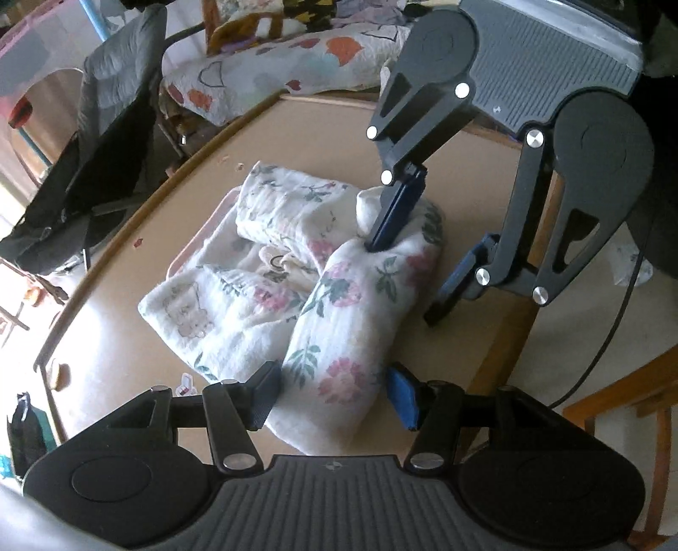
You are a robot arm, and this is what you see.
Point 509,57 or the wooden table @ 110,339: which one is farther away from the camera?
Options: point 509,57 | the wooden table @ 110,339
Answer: the wooden table @ 110,339
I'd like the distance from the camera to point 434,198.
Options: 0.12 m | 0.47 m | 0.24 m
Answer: 0.24 m
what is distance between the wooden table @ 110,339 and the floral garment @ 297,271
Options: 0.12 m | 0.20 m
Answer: 0.20 m
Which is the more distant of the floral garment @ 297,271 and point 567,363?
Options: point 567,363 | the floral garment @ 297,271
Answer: point 567,363
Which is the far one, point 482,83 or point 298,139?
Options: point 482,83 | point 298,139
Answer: point 298,139
